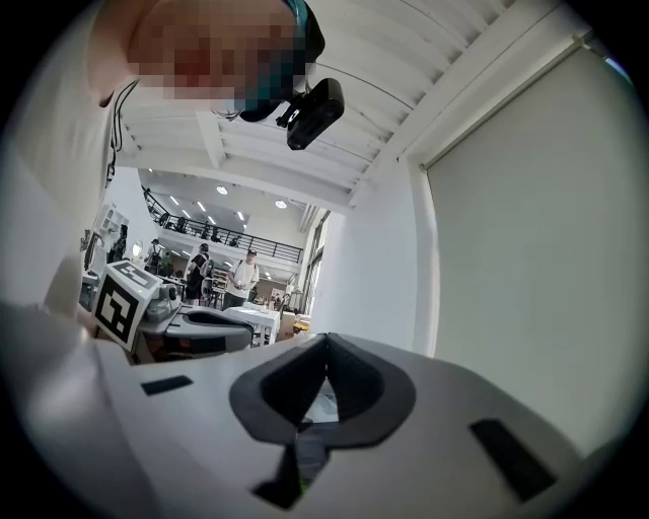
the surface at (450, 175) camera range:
88.3 centimetres
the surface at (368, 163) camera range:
168.6 centimetres
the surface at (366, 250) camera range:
155.6 centimetres
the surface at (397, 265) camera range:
104.4 centimetres
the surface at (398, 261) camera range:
104.3 centimetres
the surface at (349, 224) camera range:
228.1 centimetres
